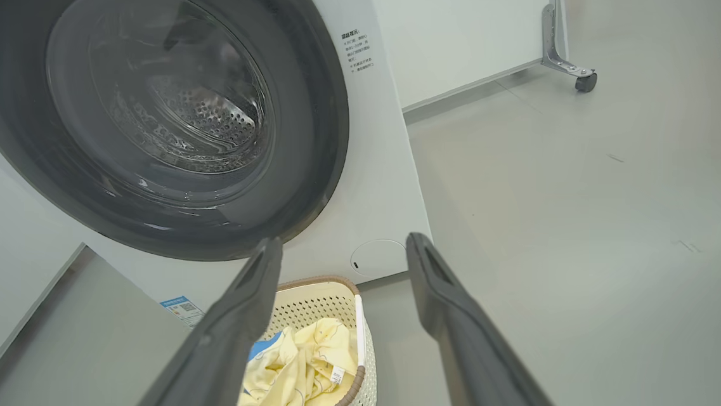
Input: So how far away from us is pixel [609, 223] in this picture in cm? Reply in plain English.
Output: Pixel [609, 223] sits about 61.6 cm away.
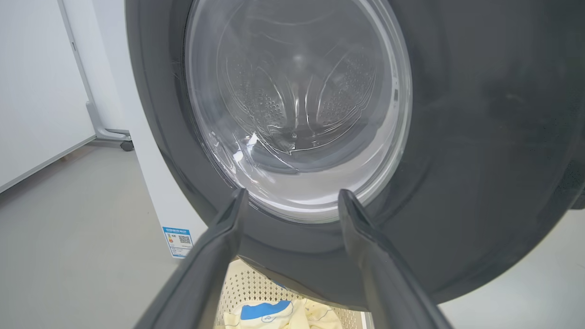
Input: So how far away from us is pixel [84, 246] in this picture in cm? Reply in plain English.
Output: Pixel [84, 246] sits about 63.1 cm away.
